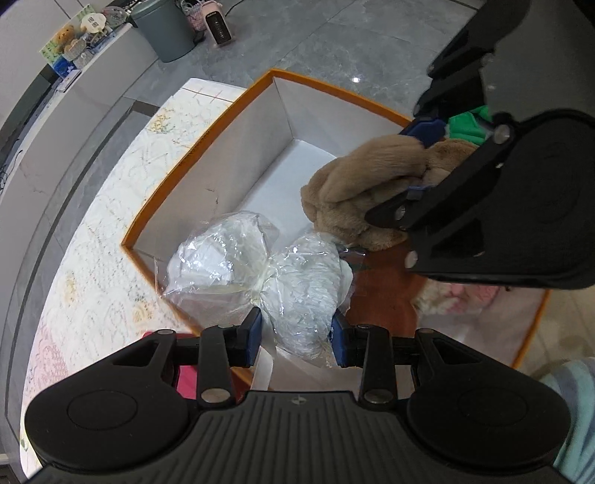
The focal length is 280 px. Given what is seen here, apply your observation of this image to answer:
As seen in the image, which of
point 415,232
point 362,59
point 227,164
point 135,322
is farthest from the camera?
point 362,59

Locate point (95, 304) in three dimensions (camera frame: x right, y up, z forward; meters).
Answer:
(-0.279, -0.077, 0.304)

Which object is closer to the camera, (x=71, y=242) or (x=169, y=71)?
(x=71, y=242)

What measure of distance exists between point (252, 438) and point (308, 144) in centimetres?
30.0

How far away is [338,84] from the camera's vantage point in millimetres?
833

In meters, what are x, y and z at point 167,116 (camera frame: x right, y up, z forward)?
(-0.207, 0.211, 0.373)

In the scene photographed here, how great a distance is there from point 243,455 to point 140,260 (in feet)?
0.613

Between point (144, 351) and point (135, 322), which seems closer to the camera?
point (144, 351)

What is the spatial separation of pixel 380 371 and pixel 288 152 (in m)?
0.275

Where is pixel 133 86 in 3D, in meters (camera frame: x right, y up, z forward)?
(-0.895, 0.884, 1.125)

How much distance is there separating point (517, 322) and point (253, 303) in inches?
7.38

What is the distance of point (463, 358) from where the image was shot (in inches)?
2.79

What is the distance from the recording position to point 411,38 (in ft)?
2.809

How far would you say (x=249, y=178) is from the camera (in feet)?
0.938

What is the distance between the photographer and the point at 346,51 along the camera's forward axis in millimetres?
882

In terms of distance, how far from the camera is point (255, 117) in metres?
0.237

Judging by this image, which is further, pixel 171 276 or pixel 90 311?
pixel 90 311

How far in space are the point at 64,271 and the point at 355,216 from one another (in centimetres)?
45.6

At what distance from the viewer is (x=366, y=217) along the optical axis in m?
0.152

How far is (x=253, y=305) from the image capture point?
137 millimetres

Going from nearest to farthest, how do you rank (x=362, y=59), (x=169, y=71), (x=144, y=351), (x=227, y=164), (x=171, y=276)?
(x=144, y=351) → (x=171, y=276) → (x=227, y=164) → (x=362, y=59) → (x=169, y=71)

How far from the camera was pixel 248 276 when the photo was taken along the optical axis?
0.137m

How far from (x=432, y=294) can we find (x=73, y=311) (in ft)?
1.530
